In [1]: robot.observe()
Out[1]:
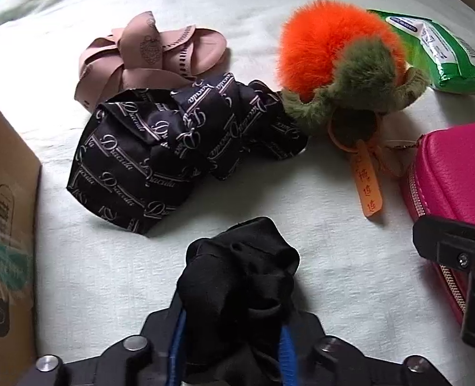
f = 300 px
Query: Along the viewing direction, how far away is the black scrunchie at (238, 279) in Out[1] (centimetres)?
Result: 9.5 cm, roughly.
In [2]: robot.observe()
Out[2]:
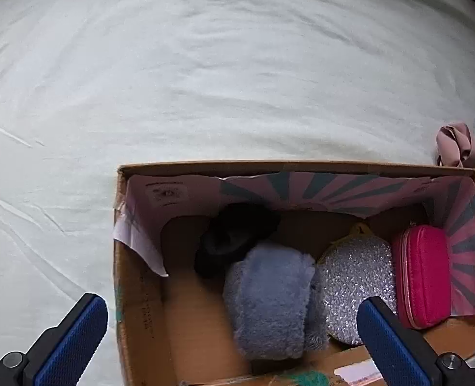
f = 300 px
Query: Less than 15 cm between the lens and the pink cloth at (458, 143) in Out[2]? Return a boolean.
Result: false
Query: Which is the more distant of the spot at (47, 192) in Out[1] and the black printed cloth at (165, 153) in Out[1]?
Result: The spot at (47, 192) in Out[1] is more distant.
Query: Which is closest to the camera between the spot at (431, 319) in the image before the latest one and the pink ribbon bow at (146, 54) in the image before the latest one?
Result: The spot at (431, 319) in the image before the latest one sits closer.
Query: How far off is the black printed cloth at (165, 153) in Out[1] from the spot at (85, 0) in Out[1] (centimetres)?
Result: Just about 37.2 cm.
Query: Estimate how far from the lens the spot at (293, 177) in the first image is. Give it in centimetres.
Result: Close to 14.5 cm.
